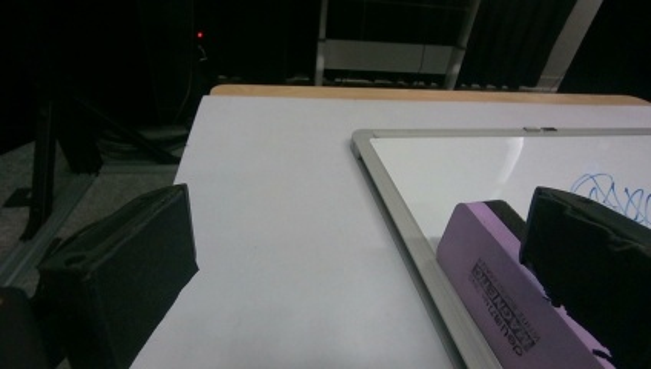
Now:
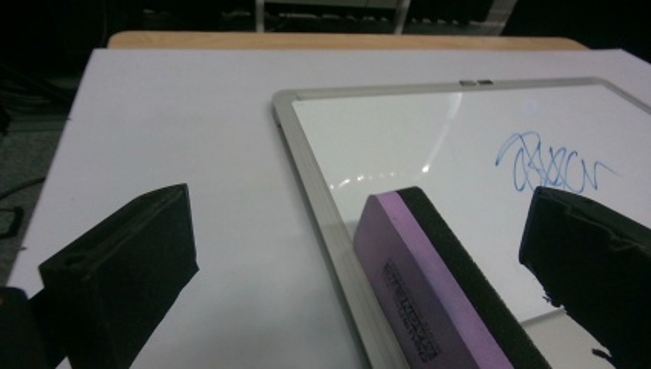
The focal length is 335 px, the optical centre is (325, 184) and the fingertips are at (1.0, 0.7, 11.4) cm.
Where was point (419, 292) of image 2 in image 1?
[513, 284]
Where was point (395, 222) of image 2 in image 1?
[485, 224]
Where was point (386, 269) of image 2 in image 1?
[474, 270]
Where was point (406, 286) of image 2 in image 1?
[497, 282]
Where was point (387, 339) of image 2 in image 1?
[476, 338]
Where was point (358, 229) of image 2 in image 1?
[443, 239]
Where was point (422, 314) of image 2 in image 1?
[517, 305]
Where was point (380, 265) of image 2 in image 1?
[467, 267]
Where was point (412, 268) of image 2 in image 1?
[505, 262]
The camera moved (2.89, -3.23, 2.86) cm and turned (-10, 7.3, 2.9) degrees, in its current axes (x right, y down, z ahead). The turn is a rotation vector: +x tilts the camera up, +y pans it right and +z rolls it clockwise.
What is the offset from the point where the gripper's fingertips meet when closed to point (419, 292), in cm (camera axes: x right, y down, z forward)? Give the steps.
Match in image 1: (513, 284)
Lens distortion: small
Corrected for the turn = (513, 284) rotated by (10, -7.3, -2.9) degrees = (458, 211)
Parallax in y = 211 - 292 = -81 px
Pixels from centre = 211 - 184 = 27 px
Depth = (focal length · move down - pixels from centre · move ahead) / parallax = (335 · (-3.23) - 27 · 2.86) / (-81) = (-1082.05 - 77.22) / (-81) = -1159.27 / (-81) = 14.3 cm
Right of the camera = (x - centre x) · depth / focal length = (419 - 325) · 14.3 / 335 = 4.0 cm
Down from the camera = (y - centre y) · depth / focal length = (292 - 184) · 14.3 / 335 = 4.6 cm
From the fingertips = (right, down, depth) - fingertips = (4.0, 4.6, 14.3) - (1.0, 0.7, 11.4) = (3.0, 3.9, 2.9) cm
If I closed now, would that point be between the fingertips? no
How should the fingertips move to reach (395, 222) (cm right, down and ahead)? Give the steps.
Match in image 1: (485, 224)
Lens distortion: small
Corrected for the turn = (485, 224) rotated by (10, -7.3, -2.9) degrees = (435, 158)
Parallax in y = 158 - 222 = -64 px
Pixels from centre = 158 - 184 = -26 px
Depth = (focal length · move down - pixels from centre · move ahead) / parallax = (335 · (-3.23) - (-26) · 2.86) / (-64) = (-1082.05 - (-74.36)) / (-64) = -1007.69 / (-64) = 15.7 cm
Right of the camera = (x - centre x) · depth / focal length = (395 - 325) · 15.7 / 335 = 3.3 cm
Down from the camera = (y - centre y) · depth / focal length = (222 - 184) · 15.7 / 335 = 1.8 cm
From the fingertips = (right, down, depth) - fingertips = (3.3, 1.8, 15.7) - (1.0, 0.7, 11.4) = (2.3, 1.1, 4.3) cm
If I closed now, would that point be between the fingertips? no
